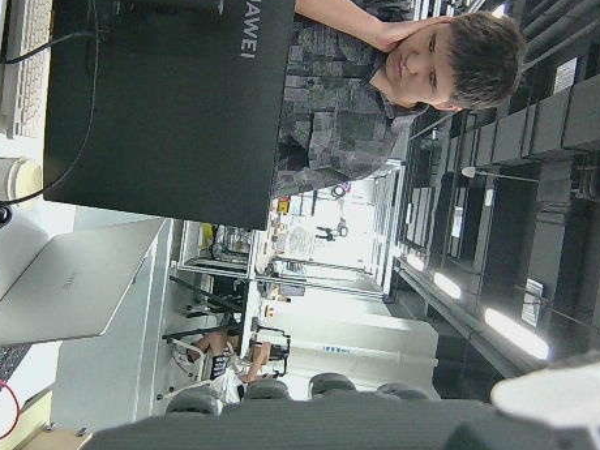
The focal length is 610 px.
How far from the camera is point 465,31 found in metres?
1.046

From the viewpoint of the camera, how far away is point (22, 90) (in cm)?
81.7

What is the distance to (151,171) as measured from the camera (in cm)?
79.5

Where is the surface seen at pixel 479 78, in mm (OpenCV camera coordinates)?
(308, -251, 1055)

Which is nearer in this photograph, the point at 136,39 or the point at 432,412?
the point at 432,412

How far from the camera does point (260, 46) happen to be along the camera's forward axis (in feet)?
2.515

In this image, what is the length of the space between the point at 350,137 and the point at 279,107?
1.473ft

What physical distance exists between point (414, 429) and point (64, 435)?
1.047m

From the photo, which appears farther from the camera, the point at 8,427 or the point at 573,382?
the point at 8,427

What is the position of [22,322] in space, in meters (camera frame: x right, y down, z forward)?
(-0.387, 0.137, 0.832)

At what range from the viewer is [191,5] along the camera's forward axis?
0.730 metres

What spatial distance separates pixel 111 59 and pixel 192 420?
2.520 ft

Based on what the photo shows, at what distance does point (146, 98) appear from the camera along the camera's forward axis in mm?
784

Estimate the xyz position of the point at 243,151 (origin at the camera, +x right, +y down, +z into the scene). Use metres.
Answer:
(-0.073, -0.094, 0.779)

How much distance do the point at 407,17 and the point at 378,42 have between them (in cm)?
14.7

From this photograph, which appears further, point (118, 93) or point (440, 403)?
point (118, 93)

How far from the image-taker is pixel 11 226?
0.860 m

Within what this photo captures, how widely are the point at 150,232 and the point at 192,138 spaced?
22.1cm

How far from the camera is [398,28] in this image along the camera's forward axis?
1118 millimetres

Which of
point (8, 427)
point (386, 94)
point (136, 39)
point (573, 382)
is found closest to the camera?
point (573, 382)

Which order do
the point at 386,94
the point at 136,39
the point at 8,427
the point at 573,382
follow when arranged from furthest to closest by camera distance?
the point at 386,94 > the point at 8,427 > the point at 136,39 > the point at 573,382

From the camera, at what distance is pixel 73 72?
795 millimetres

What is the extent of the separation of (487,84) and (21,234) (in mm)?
800
